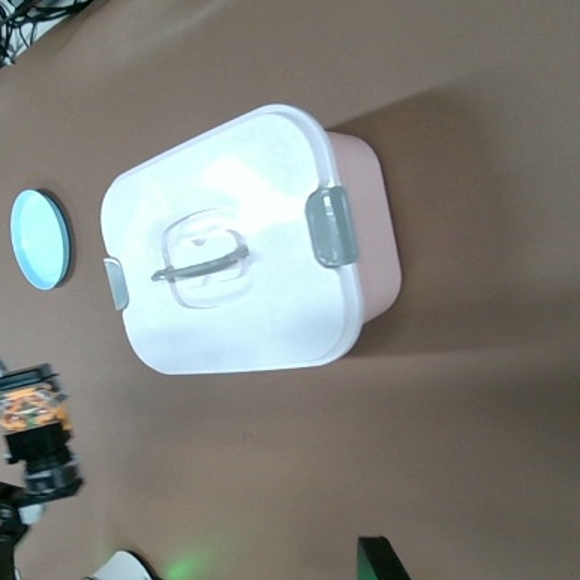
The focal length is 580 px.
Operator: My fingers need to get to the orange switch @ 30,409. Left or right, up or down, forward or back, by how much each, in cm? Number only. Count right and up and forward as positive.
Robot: (-9.6, 0.2, 15.9)
